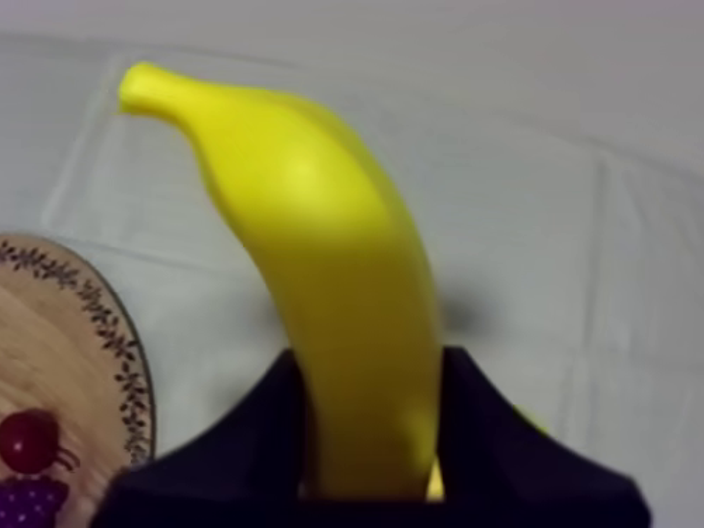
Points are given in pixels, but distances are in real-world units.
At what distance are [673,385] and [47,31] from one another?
0.71 m

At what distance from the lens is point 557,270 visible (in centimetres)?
43.1

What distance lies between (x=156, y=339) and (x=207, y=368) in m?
0.05

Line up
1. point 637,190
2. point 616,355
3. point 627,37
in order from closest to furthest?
point 627,37
point 616,355
point 637,190

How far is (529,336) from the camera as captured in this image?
1.353ft

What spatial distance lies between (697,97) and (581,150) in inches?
4.88

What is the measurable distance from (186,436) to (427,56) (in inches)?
14.30

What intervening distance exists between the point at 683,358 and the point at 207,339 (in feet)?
1.32

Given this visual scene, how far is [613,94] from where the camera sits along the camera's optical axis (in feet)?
1.38

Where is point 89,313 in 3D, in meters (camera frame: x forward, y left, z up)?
(0.391, 0.206, -0.038)

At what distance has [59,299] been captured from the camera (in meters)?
0.40

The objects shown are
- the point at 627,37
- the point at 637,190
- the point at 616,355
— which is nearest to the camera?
the point at 627,37

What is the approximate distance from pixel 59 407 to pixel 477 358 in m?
0.33

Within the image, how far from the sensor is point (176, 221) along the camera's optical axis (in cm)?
42.8

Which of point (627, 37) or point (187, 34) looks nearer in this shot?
point (627, 37)

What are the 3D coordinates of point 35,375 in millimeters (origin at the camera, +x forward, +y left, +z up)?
(382, 257, -89)

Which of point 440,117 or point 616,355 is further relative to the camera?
point 440,117

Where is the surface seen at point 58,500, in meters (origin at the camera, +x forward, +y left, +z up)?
(0.341, 0.225, -0.177)

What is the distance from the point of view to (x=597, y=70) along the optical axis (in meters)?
0.40

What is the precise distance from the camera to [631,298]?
0.43 meters

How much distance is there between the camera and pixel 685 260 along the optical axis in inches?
17.36

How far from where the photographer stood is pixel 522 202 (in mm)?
448

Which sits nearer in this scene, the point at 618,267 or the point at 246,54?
the point at 618,267
